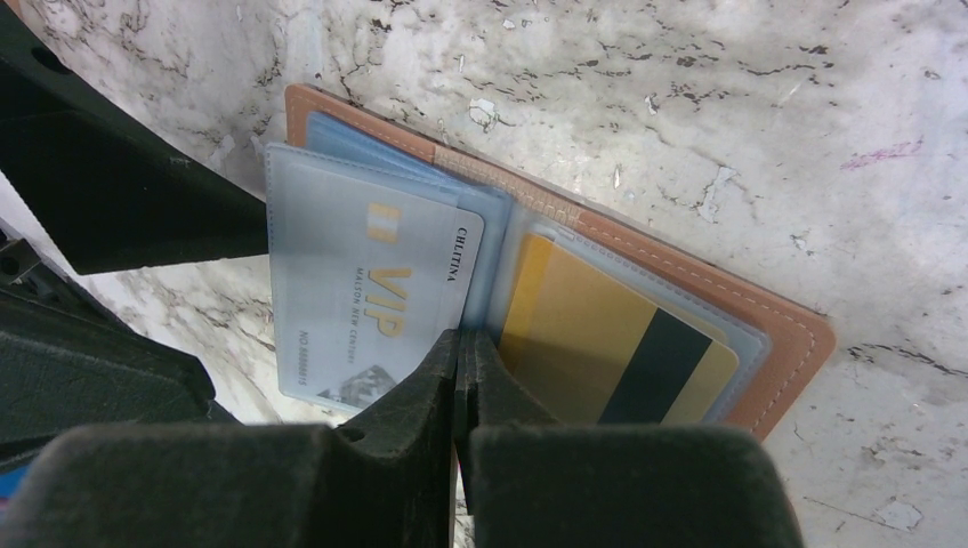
(1) To reach the silver VIP card at 365,291 starting at the gold card at 598,343, which would be the wrong way to move in the image, right or left?
Solution: right
(2) Suppose something hits the gold card at 598,343 on the side opposite the silver VIP card at 365,291. Does the gold card at 598,343 move right or left in the image?
Solution: left
